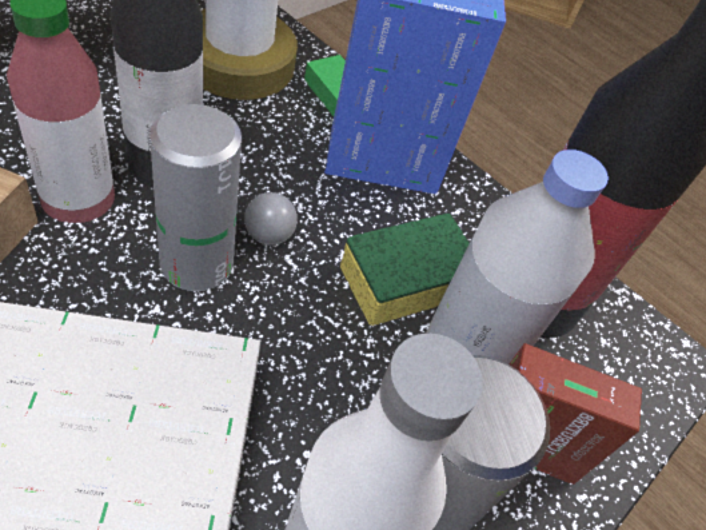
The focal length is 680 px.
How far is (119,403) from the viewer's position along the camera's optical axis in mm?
378

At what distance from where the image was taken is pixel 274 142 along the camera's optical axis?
596mm

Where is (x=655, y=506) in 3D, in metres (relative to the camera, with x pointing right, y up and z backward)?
(0.517, -0.412, -1.172)

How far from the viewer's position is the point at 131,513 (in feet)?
1.13

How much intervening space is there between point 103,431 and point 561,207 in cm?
27.2

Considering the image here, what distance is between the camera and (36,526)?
0.33m

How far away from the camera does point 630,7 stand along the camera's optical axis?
220.4cm

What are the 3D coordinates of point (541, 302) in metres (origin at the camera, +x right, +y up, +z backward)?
(0.109, -0.021, -0.393)

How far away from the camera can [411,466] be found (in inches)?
9.35

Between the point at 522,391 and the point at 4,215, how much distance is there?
35.3 centimetres

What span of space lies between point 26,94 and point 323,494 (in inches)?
12.07

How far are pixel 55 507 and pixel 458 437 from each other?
20.2 centimetres

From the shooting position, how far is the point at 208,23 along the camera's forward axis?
1.954ft

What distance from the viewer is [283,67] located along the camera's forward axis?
61.3 cm

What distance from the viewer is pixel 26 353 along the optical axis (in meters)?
0.39

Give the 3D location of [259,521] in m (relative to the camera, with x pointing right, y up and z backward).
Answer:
(-0.055, -0.151, -0.404)

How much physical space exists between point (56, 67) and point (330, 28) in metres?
1.53
